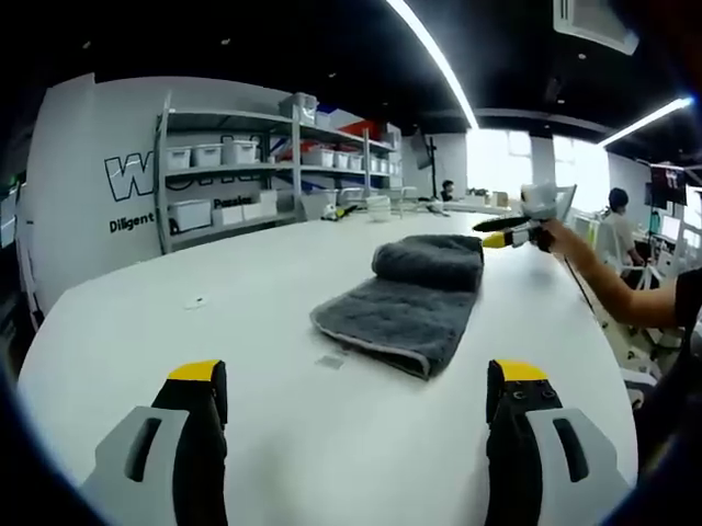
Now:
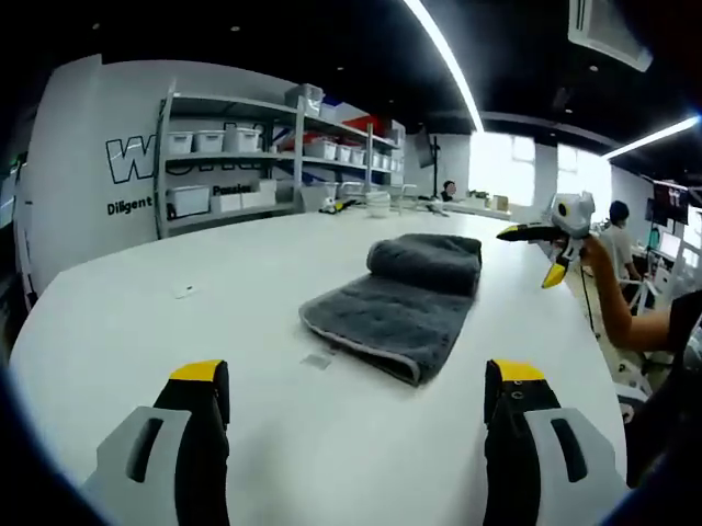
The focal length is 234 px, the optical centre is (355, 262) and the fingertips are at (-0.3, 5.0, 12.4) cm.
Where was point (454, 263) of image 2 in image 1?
[456, 261]
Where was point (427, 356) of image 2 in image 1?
[435, 351]
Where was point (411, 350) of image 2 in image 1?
[420, 345]
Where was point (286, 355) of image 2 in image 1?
[300, 358]
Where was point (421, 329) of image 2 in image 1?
[428, 326]
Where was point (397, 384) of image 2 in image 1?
[408, 378]
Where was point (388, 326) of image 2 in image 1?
[396, 325]
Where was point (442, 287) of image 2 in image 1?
[446, 285]
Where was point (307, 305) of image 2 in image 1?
[317, 310]
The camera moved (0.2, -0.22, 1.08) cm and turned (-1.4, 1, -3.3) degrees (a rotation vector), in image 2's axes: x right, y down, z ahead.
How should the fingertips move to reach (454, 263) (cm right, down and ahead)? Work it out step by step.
Same point in image 1: (456, 261)
Lens distortion: small
Without the rotation = (456, 261) rotated by (1.4, -1, 3.3) degrees = (451, 261)
Shift in x = 451 - 454 = -3 px, too small to triangulate
Estimated depth ≈ 32.0 cm
Right of the camera ≈ 14.5 cm
Down from the camera ≈ 0.1 cm
Offset = (right, down, depth) - fingertips = (14.5, 0.1, 32.0) - (-0.3, 5.0, 12.4) = (14.8, -4.9, 19.6) cm
If I closed now, would that point be between the fingertips? no
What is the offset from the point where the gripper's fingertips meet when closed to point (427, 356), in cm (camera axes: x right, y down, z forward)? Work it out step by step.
Same point in image 1: (435, 351)
Lens distortion: small
Without the rotation = (435, 351) rotated by (1.4, -1, 3.3) degrees = (425, 348)
Shift in y = 348 - 356 = -8 px, too small to triangulate
Estimated depth ≈ 18.6 cm
Right of the camera ≈ 6.3 cm
Down from the camera ≈ 8.2 cm
Offset = (right, down, depth) - fingertips = (6.3, 8.2, 18.6) - (-0.3, 5.0, 12.4) = (6.6, 3.2, 6.2) cm
If I closed now, would that point be between the fingertips? no
